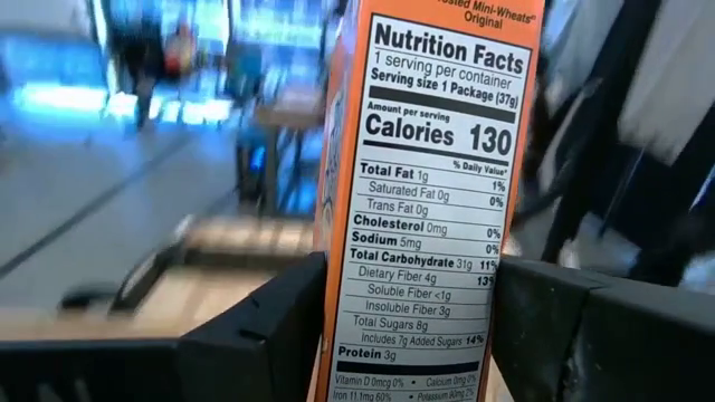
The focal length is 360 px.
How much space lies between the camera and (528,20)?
8.2 cm

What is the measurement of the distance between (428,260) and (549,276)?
25mm

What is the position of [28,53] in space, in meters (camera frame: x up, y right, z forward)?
(1.554, -3.414, 3.666)

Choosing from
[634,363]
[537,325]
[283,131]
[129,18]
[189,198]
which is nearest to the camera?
[634,363]

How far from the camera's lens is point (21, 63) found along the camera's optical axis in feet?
12.106

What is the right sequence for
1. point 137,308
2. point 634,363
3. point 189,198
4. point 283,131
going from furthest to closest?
point 189,198 → point 283,131 → point 137,308 → point 634,363

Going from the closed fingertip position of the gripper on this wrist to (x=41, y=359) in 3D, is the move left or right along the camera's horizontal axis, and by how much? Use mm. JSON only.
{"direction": "left", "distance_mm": 41}

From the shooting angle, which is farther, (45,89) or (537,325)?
(45,89)

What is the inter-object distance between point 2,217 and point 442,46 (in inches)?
120.76

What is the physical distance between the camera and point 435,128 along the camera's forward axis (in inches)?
3.19

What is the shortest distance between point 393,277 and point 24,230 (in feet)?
9.320

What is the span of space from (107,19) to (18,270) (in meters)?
2.806

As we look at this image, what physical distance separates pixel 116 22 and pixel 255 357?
4546 millimetres

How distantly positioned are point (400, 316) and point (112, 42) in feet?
15.000

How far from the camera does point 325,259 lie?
3.76 inches

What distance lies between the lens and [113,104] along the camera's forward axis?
3729 millimetres

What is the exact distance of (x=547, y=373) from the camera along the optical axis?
0.065 metres

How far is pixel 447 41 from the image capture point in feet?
0.261

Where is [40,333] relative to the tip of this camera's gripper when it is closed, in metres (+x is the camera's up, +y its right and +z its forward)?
(-0.174, -0.489, 0.424)

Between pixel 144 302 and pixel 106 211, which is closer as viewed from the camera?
pixel 144 302

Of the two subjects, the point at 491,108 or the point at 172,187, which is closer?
the point at 491,108

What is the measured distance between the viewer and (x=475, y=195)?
84mm

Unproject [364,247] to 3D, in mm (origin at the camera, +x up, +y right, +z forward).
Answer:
(-10, 1, 81)

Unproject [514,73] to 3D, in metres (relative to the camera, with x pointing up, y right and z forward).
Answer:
(0.030, 0.035, 0.083)

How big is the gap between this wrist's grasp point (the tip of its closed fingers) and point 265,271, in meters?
0.610

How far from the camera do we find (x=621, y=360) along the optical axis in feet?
0.161

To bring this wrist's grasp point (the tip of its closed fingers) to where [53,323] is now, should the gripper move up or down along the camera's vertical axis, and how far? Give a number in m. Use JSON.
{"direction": "down", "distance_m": 0.163}
